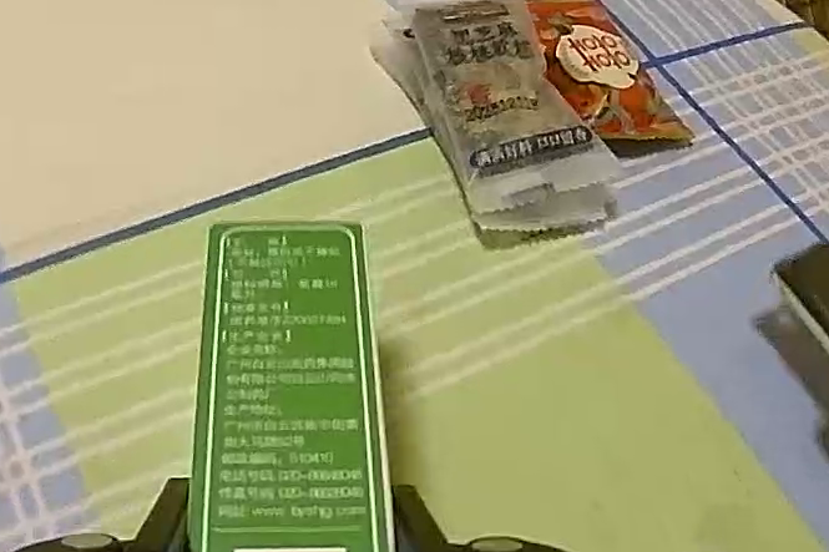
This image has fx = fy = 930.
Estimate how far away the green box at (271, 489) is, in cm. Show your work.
Physical size ≈ 2.9 cm
Edge pixels: (190, 489), (389, 489)
Size in pixels = 389 − 190 = 199 px
Distance from the camera = focal length × physical size / size in pixels = 930 × 2.9 / 199 = 13.6 cm
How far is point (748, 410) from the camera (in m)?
0.22
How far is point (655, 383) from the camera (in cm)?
22.3
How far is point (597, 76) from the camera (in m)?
0.27
